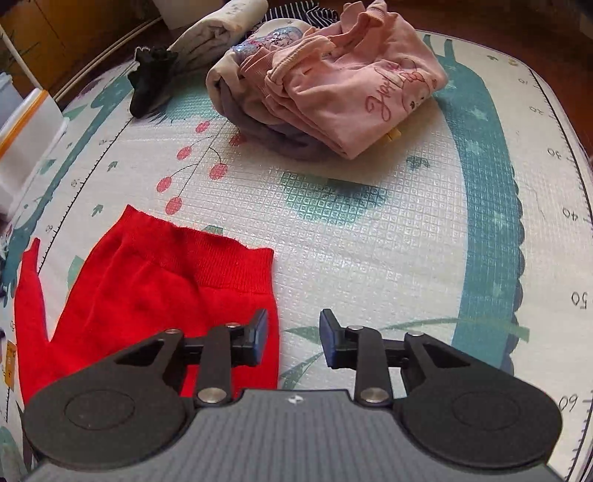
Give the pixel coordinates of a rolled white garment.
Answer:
(218, 26)

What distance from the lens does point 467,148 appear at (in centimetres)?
24.9

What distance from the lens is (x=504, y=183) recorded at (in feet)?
0.726

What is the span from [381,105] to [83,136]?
0.658 meters

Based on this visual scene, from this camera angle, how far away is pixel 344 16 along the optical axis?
0.267 m

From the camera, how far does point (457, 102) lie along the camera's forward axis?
28.3cm

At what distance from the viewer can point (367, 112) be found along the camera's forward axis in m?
0.221

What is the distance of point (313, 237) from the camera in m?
0.240

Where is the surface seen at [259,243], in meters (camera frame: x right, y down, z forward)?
(-0.029, -0.005, 0.249)

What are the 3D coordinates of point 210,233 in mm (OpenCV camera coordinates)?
(-77, -14, 253)

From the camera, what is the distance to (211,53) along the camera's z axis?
1.337ft

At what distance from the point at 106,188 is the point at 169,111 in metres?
0.170

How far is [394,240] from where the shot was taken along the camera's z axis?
223 mm

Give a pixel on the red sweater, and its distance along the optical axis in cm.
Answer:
(148, 296), 24.0 cm

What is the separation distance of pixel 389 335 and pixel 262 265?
117mm

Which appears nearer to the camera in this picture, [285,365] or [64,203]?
[285,365]

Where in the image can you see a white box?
(26, 141)

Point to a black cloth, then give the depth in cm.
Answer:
(152,82), 38.3 cm

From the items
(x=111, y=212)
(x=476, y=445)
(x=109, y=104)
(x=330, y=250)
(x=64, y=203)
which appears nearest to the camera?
(x=476, y=445)

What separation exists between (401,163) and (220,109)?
219 mm

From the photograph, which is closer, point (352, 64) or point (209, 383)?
point (209, 383)
